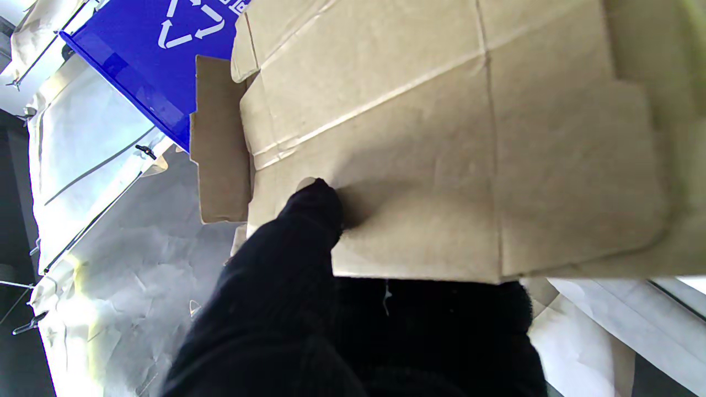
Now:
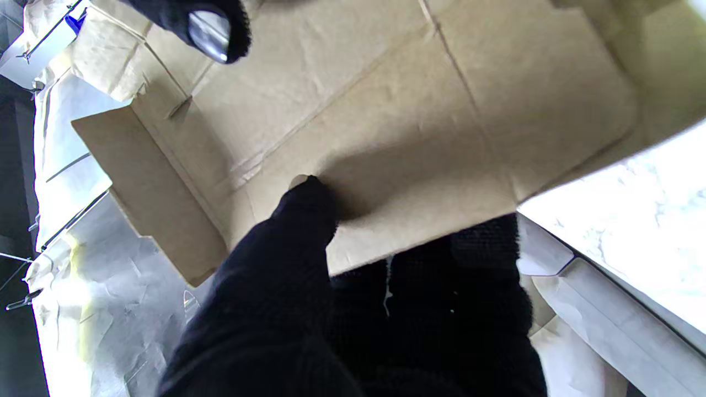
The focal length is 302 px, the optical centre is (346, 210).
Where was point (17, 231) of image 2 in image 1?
[17, 259]
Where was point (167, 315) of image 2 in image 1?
[174, 326]
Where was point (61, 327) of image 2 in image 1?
[69, 347]
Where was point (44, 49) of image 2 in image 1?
[33, 75]
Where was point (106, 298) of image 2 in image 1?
[112, 314]
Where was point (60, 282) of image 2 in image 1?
[65, 303]
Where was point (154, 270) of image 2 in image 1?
[158, 283]
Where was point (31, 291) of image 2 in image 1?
[36, 314]
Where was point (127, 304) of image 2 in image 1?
[133, 318]
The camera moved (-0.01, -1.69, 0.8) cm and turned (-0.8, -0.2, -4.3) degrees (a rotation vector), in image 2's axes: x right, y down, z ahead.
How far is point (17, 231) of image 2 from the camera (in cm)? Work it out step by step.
Match in image 1: (17, 259)
Lens distortion: too large to triangulate
Estimated depth ~ 230.5 cm
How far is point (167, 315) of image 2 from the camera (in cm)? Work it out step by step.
Match in image 1: (174, 326)
Lens distortion: small
With the camera's turn undone = (174, 326) rotated by (0.8, 0.2, 4.3) degrees = (168, 308)
Disparity in y = 308 - 315 = -7 px, too small to triangulate
Estimated depth ~ 82.2 cm
